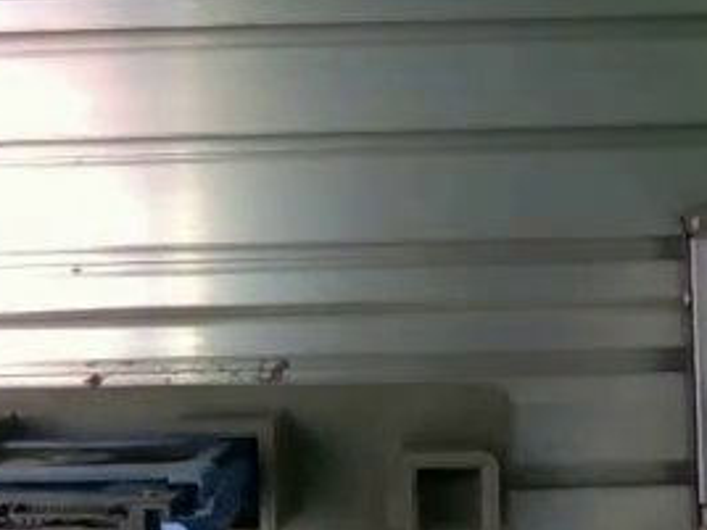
### Estimate the distance from the camera to the grey moulded plastic holder seen at (x=341, y=431). (in cm)
35.8 centimeters

### Give the depth of the spot at pixel (x=215, y=280) relative to the camera. (in cm)
36.7 centimeters

### I'd like to know how much farther the spot at pixel (x=280, y=162) is than the spot at pixel (x=212, y=494) from where the camera is. (in cm)
12.8 centimeters

### Determine whether the spot at pixel (x=14, y=251) is located at a distance greater than 20 centimeters from the camera.
Yep

